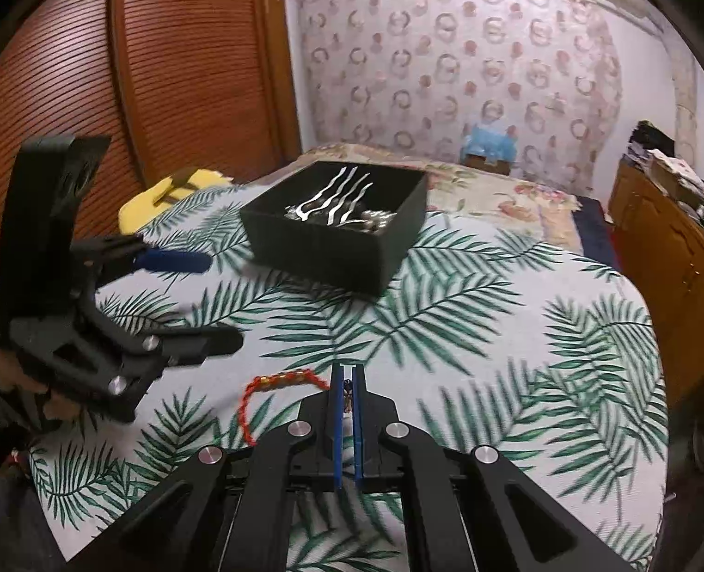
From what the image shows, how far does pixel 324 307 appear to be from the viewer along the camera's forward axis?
20.8cm

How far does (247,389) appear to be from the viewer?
6.20 inches

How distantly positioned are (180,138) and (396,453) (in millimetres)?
1121

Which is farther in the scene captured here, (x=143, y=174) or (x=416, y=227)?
(x=143, y=174)

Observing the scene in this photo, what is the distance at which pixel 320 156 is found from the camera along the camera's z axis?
128.4 cm

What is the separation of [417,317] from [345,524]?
139mm

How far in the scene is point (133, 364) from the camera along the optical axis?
0.281 feet

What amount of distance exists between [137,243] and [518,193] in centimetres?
123.5

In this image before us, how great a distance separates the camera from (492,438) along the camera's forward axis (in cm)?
12.5

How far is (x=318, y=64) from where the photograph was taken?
5.572ft

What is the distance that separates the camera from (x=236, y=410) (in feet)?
0.489

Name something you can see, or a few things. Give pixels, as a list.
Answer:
- red bracelet (280, 384)

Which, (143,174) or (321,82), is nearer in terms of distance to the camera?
(143,174)

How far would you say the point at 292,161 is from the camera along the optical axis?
55.11 inches

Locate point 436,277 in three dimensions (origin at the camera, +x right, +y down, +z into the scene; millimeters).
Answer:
(68, -7, 222)

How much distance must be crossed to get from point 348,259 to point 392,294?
44 mm

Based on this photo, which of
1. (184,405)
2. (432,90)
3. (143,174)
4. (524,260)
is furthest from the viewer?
(432,90)

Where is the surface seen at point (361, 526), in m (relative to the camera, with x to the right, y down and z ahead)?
(0.005, 0.113, 0.098)
